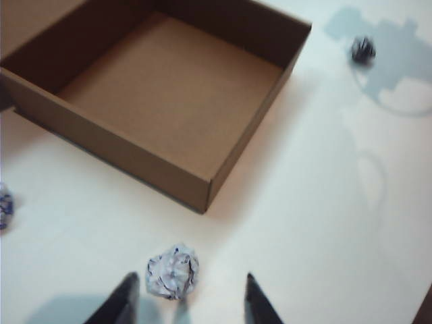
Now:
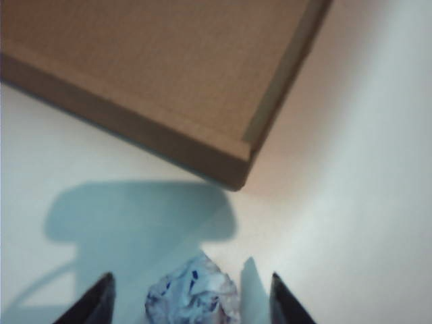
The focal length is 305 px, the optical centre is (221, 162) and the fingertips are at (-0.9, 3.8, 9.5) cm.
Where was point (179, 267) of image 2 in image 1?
[167, 250]
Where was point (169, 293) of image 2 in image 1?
[161, 260]
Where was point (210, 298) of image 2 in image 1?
[185, 257]
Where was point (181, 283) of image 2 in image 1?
[168, 256]
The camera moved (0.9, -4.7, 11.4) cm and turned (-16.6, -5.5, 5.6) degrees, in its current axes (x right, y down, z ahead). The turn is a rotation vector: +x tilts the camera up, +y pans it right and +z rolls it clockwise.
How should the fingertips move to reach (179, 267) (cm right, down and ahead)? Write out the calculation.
In image 1: (167, 250)
Lens distortion: small
Corrected for the turn = (167, 250) rotated by (16.6, 5.5, -5.6) degrees = (203, 162)
Parallax in y = 162 - 267 = -105 px
Pixels from centre = 162 - 162 = 0 px
Depth = (focal length * move down - pixels from centre * move ahead) / parallax = (305 * (-4.7) - 0 * 11.4) / (-105) = (-1433.5 - 0) / (-105) = -1433.5 / (-105) = 13.7 cm
Right of the camera = (x - centre x) * depth / focal length = (179 - 221) * 13.7 / 305 = -1.9 cm
Down from the camera = (y - centre y) * depth / focal length = (267 - 162) * 13.7 / 305 = 4.7 cm
From the fingertips = (right, down, depth) - fingertips = (-1.9, 4.7, 13.7) - (-0.9, 3.8, 9.5) = (-1.0, 0.9, 4.2) cm
If I closed now, would that point be between the fingertips? no
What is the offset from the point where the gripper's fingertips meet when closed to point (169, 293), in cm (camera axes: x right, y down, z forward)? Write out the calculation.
In image 1: (161, 260)
Lens distortion: small
Corrected for the turn = (161, 260) rotated by (16.6, 5.5, -5.6) degrees = (198, 171)
Parallax in y = 171 - 293 = -122 px
Pixels from centre = 171 - 162 = 9 px
Depth = (focal length * move down - pixels from centre * move ahead) / parallax = (305 * (-4.7) - 9 * 11.4) / (-122) = (-1433.5 - 102.6) / (-122) = -1536.1 / (-122) = 12.6 cm
Right of the camera = (x - centre x) * depth / focal length = (169 - 221) * 12.6 / 305 = -2.1 cm
Down from the camera = (y - centre y) * depth / focal length = (293 - 162) * 12.6 / 305 = 5.4 cm
From the fingertips = (right, down, depth) - fingertips = (-2.1, 5.4, 12.6) - (-0.9, 3.8, 9.5) = (-1.2, 1.6, 3.1) cm
If I closed now, would that point be between the fingertips? no
